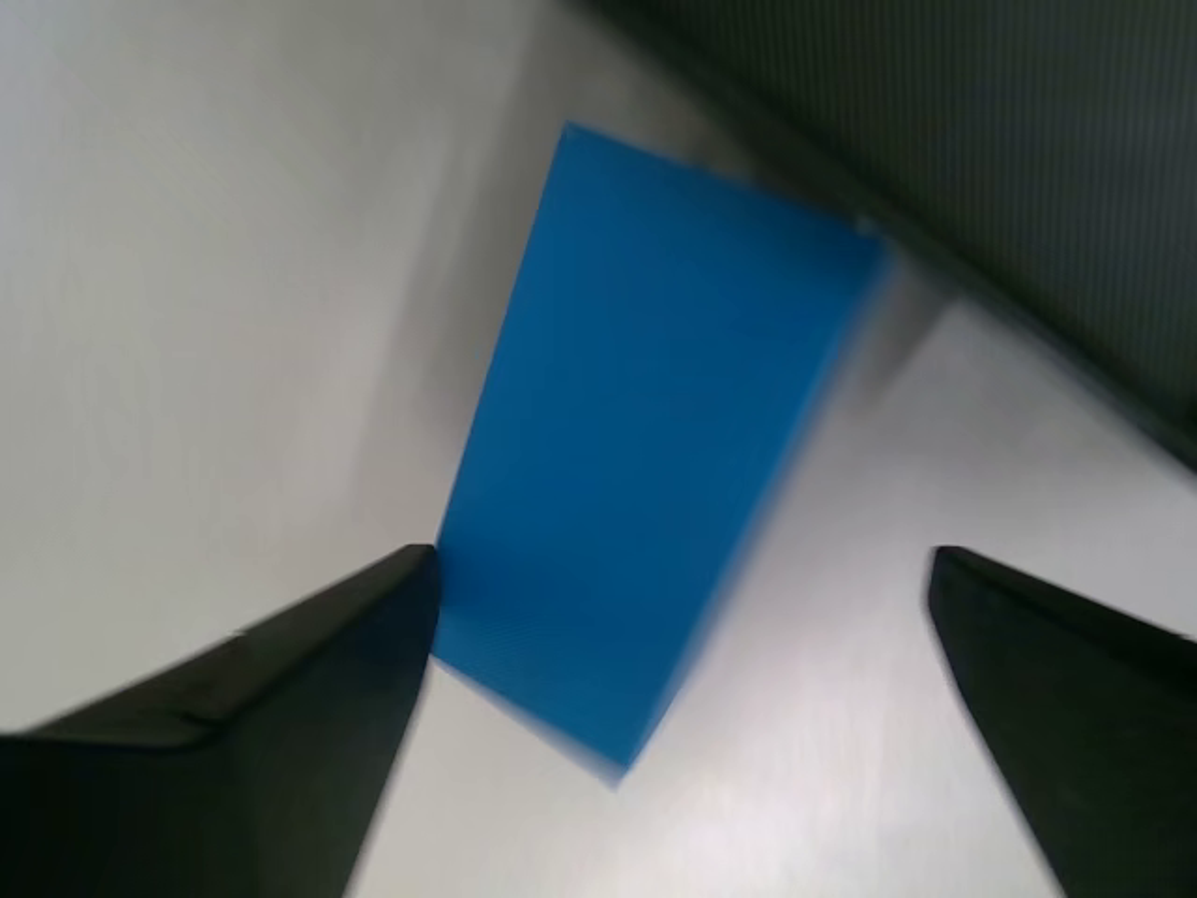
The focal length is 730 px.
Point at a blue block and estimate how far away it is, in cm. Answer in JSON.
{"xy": [683, 309], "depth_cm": 9.5}
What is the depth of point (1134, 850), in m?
0.07
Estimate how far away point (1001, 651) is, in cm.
8.7
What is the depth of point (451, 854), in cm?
20.3
